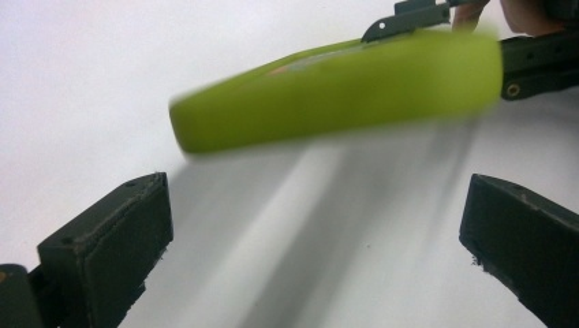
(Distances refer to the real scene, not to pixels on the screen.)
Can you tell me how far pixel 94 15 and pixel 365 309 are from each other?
12.23 inches

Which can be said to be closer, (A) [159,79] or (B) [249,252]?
(B) [249,252]

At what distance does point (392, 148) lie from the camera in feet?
0.70

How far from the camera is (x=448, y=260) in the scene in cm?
17.9

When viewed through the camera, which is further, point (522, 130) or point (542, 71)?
point (522, 130)

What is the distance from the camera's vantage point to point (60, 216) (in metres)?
0.17

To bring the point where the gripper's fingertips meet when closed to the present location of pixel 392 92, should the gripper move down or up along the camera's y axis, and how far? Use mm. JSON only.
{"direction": "up", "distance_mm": 33}

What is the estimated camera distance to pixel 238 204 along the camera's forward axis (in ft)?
0.61

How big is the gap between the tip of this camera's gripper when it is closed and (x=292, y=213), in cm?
7.5

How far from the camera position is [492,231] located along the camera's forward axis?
0.08m

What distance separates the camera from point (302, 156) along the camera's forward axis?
205 mm

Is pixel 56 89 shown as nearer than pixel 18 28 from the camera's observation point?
Yes

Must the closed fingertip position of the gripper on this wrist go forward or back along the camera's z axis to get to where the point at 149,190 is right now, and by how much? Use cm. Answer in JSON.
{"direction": "back", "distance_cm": 3.6}

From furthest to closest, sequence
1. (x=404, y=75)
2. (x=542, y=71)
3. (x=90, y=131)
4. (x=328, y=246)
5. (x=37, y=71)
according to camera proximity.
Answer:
(x=37, y=71) → (x=90, y=131) → (x=328, y=246) → (x=542, y=71) → (x=404, y=75)

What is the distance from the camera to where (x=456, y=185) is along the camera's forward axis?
20.3 cm

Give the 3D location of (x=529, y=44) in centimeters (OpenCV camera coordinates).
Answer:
(10.5, -5.3, 12.9)

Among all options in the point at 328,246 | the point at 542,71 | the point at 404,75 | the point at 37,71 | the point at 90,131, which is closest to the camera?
the point at 404,75

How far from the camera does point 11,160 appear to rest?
0.19 m

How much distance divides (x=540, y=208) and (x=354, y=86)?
0.07 metres

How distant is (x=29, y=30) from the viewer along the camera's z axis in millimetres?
241

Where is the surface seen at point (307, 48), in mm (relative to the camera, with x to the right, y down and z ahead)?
(16, -100, 255)

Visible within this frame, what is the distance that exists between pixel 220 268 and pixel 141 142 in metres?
0.10

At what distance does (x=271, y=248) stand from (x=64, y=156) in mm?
147

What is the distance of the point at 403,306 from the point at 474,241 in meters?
0.10

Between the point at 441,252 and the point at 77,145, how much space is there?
24.5cm

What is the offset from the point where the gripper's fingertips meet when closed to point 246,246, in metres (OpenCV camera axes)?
(-0.035, 0.041, 0.060)

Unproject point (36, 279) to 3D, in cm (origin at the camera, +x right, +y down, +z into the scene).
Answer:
(-4.7, 2.1, 5.4)
